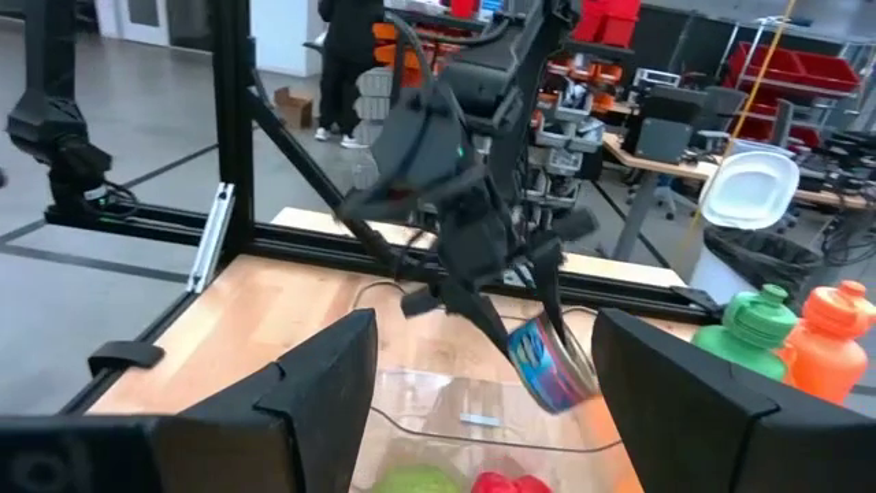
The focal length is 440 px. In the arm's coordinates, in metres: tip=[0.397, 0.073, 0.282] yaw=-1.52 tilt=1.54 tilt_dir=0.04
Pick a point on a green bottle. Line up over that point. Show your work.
Green bottle: at (758, 321)
Going straight down, the gripper lands: below the image
Error right in the image ≈ 0.260 m
Error up in the image ≈ 0.207 m
Image right, in the arm's axes = (cos(yaw), sin(yaw)) = (cos(-1.52), sin(-1.52)) = (0.051, -0.999)
Image up, in the arm's axes = (-sin(yaw), cos(yaw)) = (0.999, 0.051)
Move = error right * image right + error up * image up = 0.260 * (0.051, -0.999) + 0.207 * (0.999, 0.051) = (0.220, -0.249) m
Goal = tip + move = (0.397, 0.073) + (0.220, -0.249) = (0.617, -0.176) m
Length of the move = sqrt(0.220^2 + (-0.249)^2) = 0.332 m
Lined up before moving (within 0.02 m)? 0.332 >= 0.02, so no
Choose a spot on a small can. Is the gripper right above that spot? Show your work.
Small can: at (555, 367)
Going straight down, the gripper lands: below the image
Error right in the image ≈ 0.104 m
Error up in the image ≈ 0.200 m
Image right, in the arm's axes = (cos(yaw), sin(yaw)) = (cos(-1.52), sin(-1.52)) = (0.051, -0.999)
Image up, in the arm's axes = (-sin(yaw), cos(yaw)) = (0.999, 0.051)
Move = error right * image right + error up * image up = 0.104 * (0.051, -0.999) + 0.200 * (0.999, 0.051) = (0.205, -0.094) m
Goal = tip + move = (0.397, 0.073) + (0.205, -0.094) = (0.602, -0.021) m
Length of the move = sqrt(0.205^2 + (-0.094)^2) = 0.226 m
Lined up (within 0.02 m)? 0.226 >= 0.02, so no
